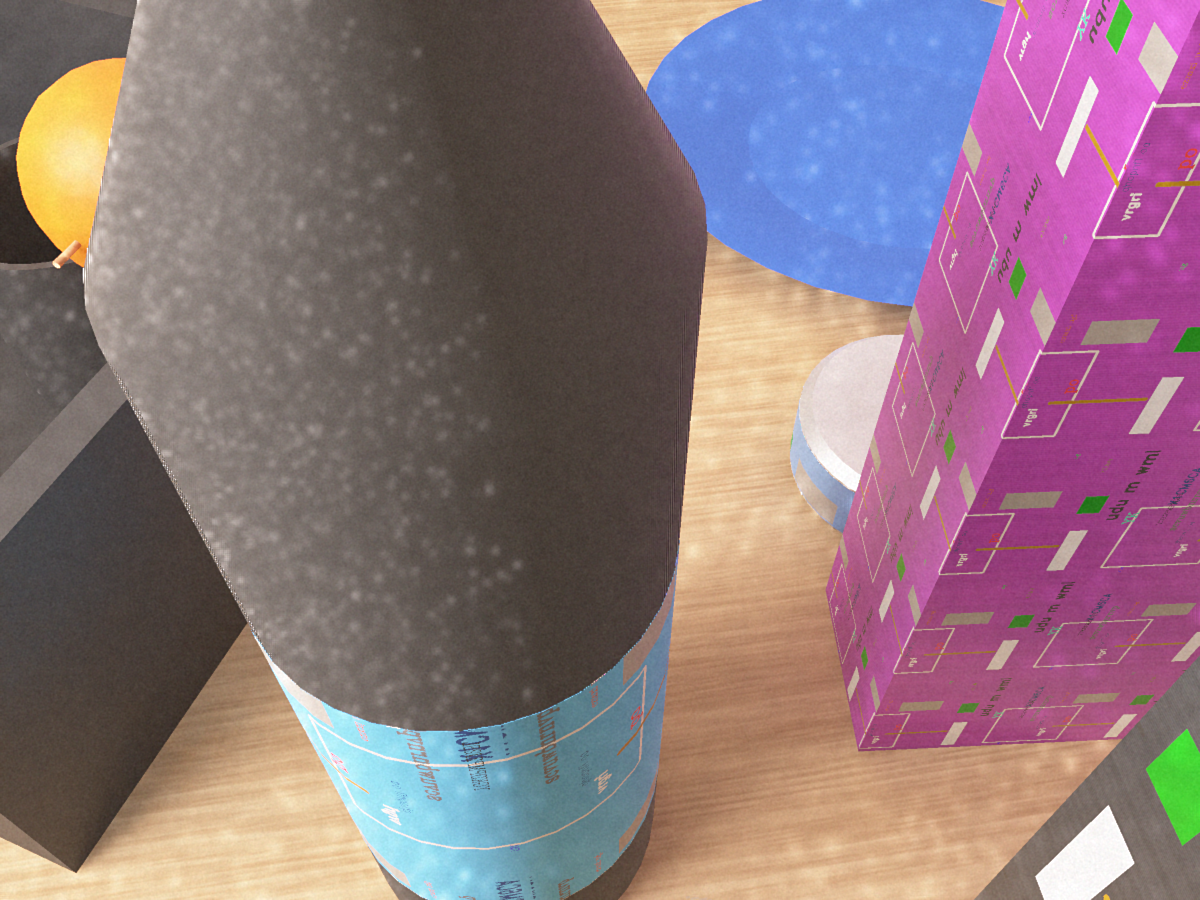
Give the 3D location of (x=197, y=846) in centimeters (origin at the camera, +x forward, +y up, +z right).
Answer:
(33.0, -12.2, -12.3)

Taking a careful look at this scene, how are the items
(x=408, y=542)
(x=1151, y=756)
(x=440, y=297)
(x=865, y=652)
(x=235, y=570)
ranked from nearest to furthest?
(x=440, y=297) → (x=408, y=542) → (x=235, y=570) → (x=1151, y=756) → (x=865, y=652)

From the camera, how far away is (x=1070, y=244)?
0.186 m

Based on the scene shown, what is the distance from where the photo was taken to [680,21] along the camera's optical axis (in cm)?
61.6

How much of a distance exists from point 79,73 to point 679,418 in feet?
0.856

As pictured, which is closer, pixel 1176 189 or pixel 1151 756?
pixel 1176 189

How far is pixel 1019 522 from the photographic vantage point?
24.5 centimetres

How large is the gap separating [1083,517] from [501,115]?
0.182m

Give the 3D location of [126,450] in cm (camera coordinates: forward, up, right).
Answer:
(28.9, 0.0, -12.7)

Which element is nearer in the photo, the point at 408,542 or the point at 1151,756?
the point at 408,542

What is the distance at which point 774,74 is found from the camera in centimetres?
57.1

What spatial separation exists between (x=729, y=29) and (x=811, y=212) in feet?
0.458

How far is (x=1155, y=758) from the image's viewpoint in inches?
7.73

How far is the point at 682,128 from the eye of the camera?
0.530 metres

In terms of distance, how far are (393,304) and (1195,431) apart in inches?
6.97

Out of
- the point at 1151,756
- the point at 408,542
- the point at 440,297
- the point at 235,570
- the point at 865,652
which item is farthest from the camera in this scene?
the point at 865,652

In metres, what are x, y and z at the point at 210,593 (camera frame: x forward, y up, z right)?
(0.349, -0.047, -0.126)

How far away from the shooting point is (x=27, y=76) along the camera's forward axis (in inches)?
17.61

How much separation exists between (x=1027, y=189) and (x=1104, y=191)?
0.030 metres

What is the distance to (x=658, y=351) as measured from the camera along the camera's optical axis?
140 mm

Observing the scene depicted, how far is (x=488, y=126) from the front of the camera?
117mm

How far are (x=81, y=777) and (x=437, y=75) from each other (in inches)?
10.87
